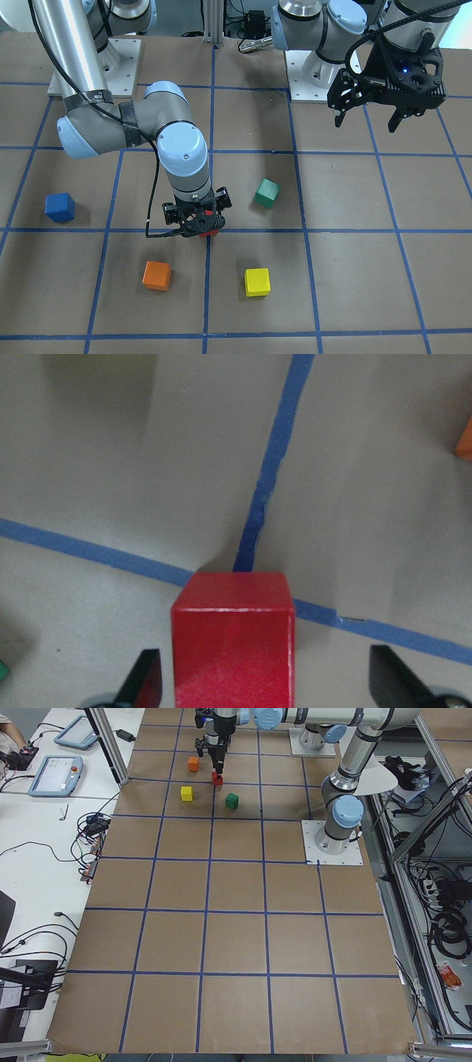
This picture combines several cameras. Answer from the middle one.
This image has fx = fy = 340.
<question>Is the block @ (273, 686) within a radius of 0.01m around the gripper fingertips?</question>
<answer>Nope.</answer>
